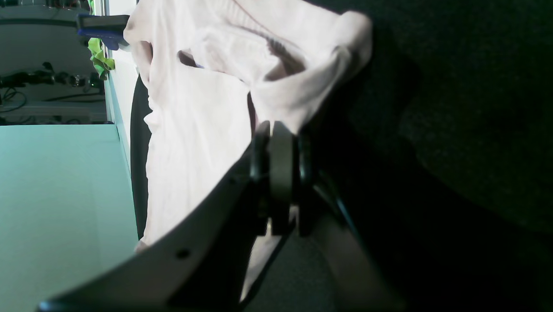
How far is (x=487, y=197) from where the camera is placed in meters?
0.078

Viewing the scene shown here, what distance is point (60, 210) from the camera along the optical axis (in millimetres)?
753

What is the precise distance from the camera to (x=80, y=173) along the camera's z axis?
84.7 centimetres

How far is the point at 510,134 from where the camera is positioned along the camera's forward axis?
74 millimetres

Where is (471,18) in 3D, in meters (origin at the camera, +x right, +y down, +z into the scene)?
(0.061, -0.043, 0.079)

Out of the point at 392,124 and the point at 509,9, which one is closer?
the point at 509,9

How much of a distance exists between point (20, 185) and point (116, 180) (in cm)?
23.0

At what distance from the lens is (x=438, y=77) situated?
88 mm

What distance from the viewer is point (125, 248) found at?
0.752 m

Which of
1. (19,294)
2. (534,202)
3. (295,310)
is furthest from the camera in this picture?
(19,294)

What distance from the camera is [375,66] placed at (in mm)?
103

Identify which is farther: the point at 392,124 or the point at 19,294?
the point at 19,294

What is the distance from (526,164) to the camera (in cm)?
7.1

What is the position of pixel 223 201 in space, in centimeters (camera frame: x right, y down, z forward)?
(-1.5, 1.3, 7.6)

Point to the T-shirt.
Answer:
[196,108]

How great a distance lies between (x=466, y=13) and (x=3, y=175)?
1075 millimetres

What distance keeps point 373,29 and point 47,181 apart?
0.998 m

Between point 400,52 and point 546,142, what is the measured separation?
0.177ft
